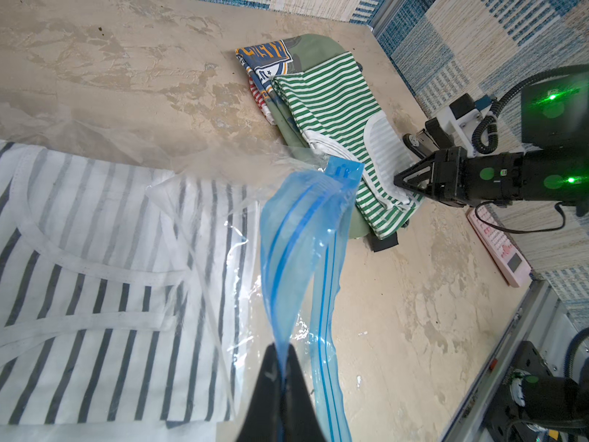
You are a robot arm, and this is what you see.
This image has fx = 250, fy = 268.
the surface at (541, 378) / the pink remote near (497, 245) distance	220 millimetres
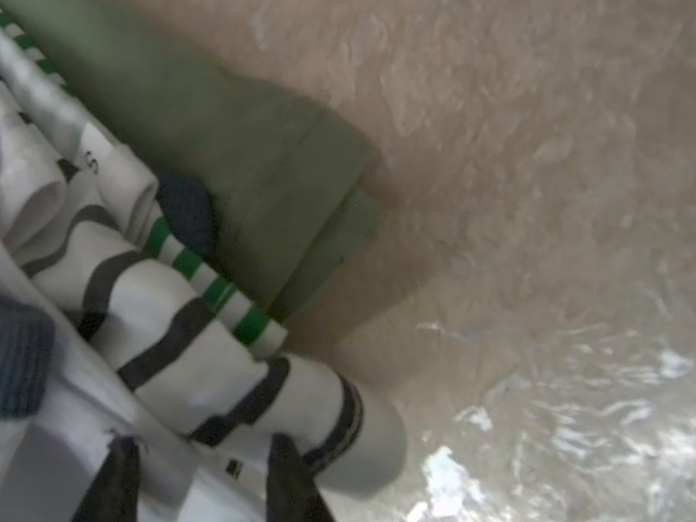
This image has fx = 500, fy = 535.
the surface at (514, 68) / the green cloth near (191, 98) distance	74 millimetres
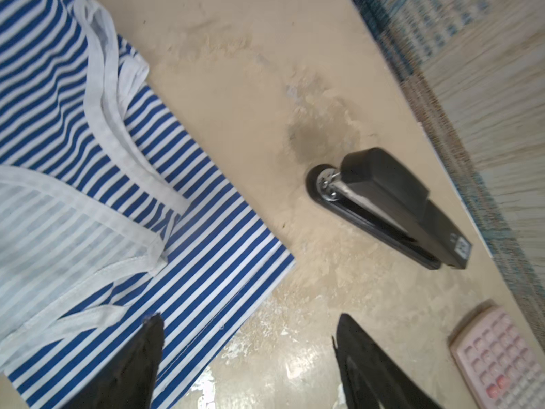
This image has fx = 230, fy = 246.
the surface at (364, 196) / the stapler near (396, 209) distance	25 millimetres
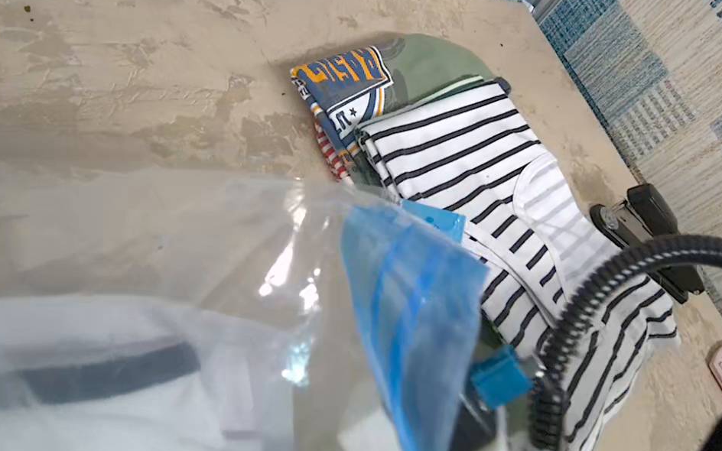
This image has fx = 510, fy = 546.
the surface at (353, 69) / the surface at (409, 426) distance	380 millimetres
